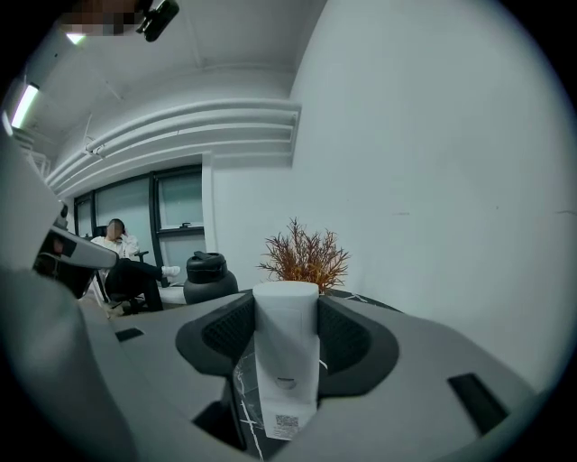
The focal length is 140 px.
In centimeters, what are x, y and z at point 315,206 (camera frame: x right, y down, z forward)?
(19.2, -17.0, 95.9)

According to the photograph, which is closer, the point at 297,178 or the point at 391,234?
the point at 391,234

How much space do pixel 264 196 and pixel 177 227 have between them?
1.34 meters

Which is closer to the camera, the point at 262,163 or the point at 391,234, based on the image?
the point at 391,234

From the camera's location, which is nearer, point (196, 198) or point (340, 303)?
point (340, 303)

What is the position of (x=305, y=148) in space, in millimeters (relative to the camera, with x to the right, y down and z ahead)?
(143, -694, 1053)

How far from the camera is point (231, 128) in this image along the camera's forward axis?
1.22m

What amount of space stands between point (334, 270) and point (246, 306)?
272 millimetres

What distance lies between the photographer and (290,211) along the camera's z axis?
1578 millimetres

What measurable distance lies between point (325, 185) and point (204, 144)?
1.51 metres

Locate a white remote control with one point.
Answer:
(285, 361)

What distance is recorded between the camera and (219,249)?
148.9cm

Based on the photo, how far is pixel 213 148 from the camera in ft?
4.37

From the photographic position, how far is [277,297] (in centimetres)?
8.7

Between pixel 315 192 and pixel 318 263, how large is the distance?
0.73 metres

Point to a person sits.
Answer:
(122, 263)

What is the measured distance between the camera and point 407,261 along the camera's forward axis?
0.32 m

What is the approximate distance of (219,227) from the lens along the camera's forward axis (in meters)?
1.46

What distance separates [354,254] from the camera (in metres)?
0.57
